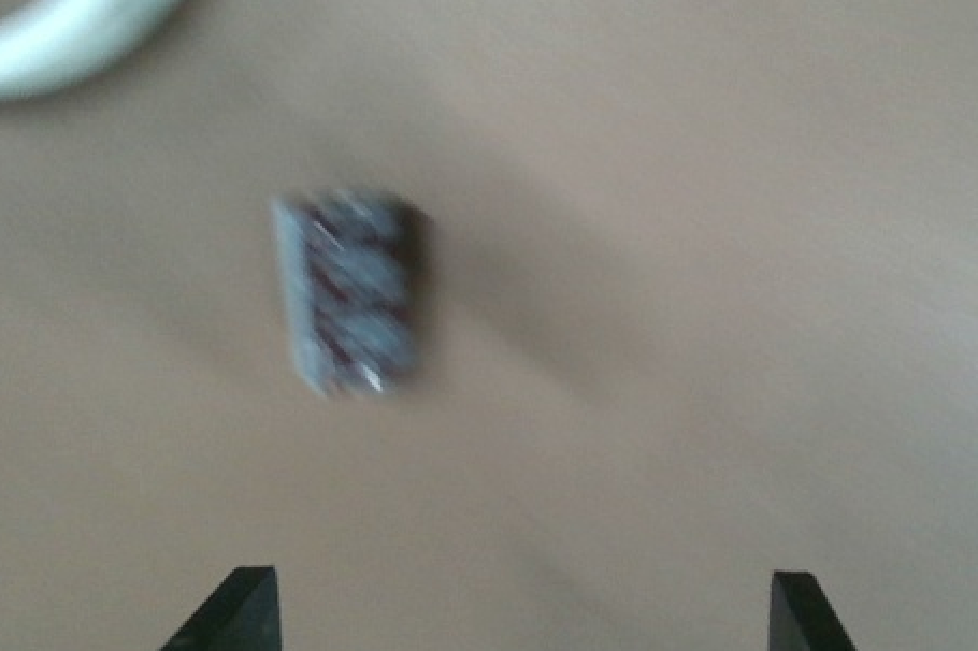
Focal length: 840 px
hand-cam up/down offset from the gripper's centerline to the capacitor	up 2.4 inches
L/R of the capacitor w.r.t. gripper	left
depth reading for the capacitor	8.3 inches
